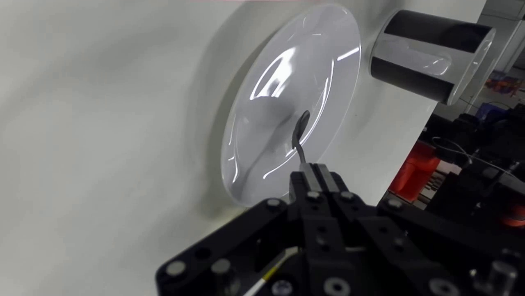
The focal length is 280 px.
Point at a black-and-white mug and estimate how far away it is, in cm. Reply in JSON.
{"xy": [431, 47], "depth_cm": 29.9}
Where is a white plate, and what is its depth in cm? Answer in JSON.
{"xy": [301, 77], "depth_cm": 25.1}
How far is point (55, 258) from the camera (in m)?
0.160
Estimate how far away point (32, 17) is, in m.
0.105
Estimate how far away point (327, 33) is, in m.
0.239
